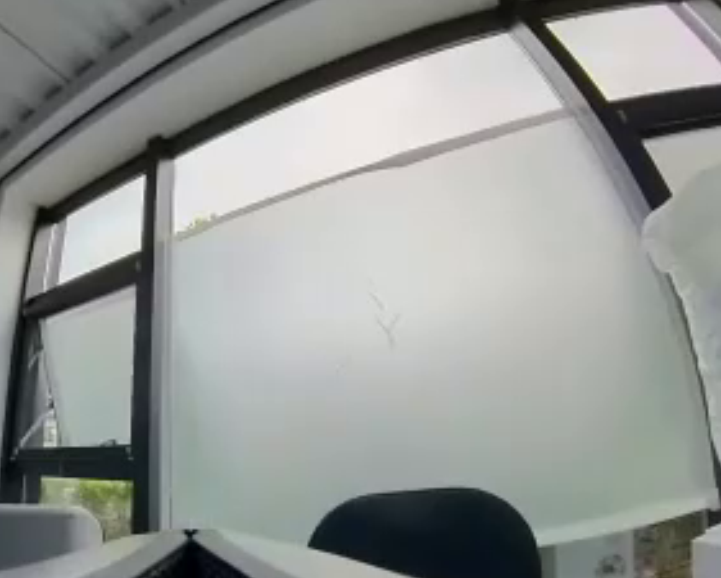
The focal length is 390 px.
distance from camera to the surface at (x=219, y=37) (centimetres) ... 134
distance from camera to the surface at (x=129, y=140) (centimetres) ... 156
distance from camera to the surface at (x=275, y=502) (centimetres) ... 99
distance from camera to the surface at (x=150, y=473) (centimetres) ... 98
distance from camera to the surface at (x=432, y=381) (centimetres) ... 105
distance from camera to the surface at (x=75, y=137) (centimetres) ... 142
